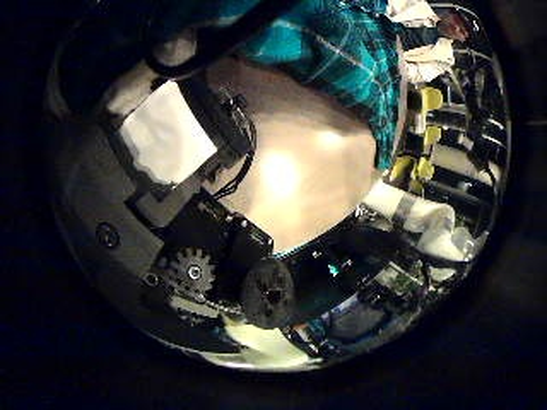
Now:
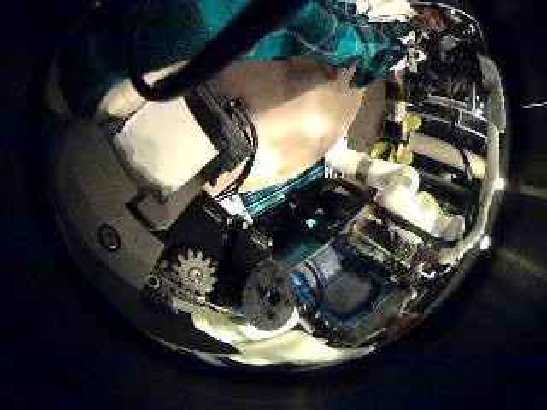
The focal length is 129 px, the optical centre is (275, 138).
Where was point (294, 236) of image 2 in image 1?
[315, 285]
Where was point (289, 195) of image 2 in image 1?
[314, 241]
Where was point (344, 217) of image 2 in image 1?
[374, 265]
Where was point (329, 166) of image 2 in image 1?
[361, 203]
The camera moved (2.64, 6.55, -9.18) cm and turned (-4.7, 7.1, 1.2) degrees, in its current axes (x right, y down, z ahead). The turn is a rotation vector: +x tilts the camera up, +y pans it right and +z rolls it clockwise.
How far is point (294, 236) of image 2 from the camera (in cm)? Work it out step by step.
Same point in image 1: (315, 285)
Lens distortion: too large to triangulate
Estimated depth ≈ 33.0 cm
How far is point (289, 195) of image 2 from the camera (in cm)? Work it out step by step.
Same point in image 1: (314, 241)
Lens distortion: too large to triangulate
Estimated depth ≈ 43.0 cm
